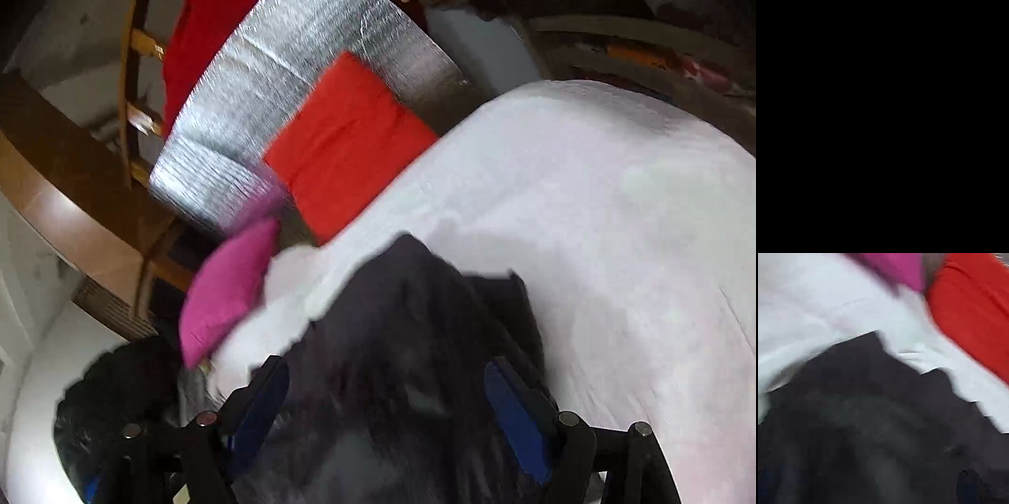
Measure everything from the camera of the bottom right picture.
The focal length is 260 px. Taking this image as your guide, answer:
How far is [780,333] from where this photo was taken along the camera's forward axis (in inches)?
11.92

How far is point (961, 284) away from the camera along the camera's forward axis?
702 mm

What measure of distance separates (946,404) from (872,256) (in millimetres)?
274

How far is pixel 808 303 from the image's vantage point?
0.399m

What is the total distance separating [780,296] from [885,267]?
184 millimetres

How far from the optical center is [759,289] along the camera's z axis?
1.187ft

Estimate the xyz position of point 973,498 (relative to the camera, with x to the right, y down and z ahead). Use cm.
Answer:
(3.5, 4.4, 8.7)

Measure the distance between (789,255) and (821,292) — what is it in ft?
0.298

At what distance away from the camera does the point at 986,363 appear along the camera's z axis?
69.5 centimetres

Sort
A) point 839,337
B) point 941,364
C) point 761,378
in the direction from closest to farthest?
1. point 761,378
2. point 839,337
3. point 941,364

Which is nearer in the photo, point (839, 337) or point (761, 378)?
point (761, 378)

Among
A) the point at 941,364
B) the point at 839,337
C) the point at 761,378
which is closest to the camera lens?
the point at 761,378

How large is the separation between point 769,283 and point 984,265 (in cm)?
64.6

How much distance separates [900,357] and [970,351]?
1.054 ft

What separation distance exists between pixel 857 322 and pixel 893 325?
0.065 metres

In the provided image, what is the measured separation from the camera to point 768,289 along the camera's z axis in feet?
1.238

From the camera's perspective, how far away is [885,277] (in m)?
0.452

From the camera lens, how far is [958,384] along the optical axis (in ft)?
1.561

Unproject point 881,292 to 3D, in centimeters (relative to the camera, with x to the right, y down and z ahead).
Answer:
(-0.1, -15.1, 43.8)

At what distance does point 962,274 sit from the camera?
71.2cm

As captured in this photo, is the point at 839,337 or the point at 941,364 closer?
the point at 839,337

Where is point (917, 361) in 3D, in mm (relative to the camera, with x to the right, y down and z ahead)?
(60, -30, 453)
